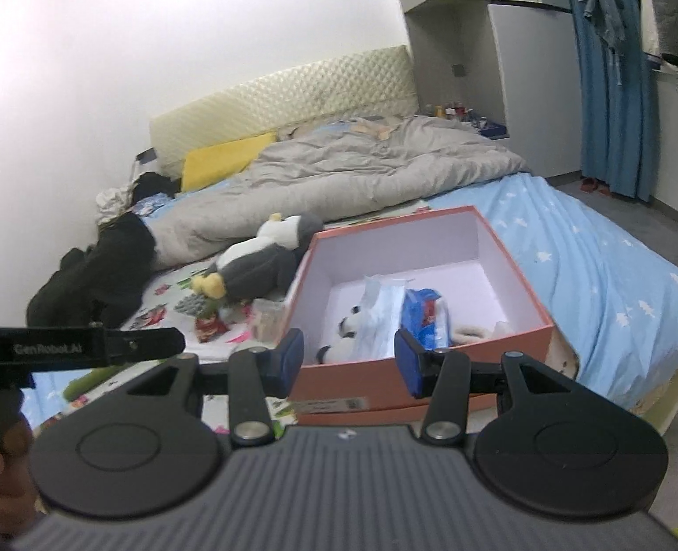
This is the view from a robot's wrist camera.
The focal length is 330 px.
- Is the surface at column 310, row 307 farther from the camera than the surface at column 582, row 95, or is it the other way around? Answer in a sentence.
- I think the surface at column 582, row 95.
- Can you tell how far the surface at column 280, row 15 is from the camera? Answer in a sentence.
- I'd estimate 1.64 meters.
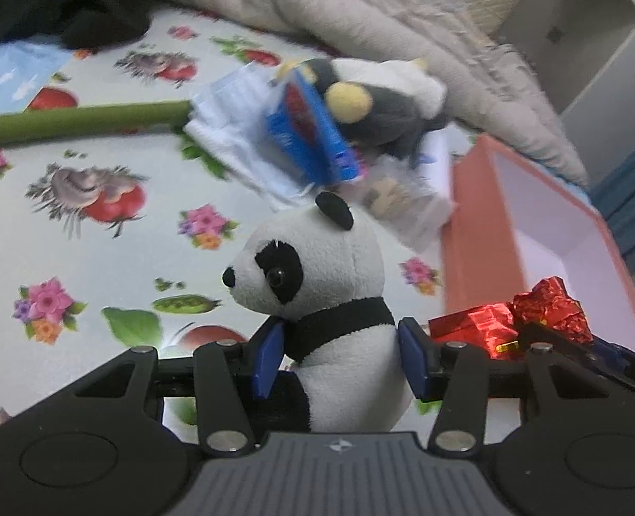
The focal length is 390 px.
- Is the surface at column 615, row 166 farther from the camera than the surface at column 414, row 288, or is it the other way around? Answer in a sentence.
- I think the surface at column 615, row 166.
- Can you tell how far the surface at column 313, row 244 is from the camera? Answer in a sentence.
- I'd estimate 0.14 meters.
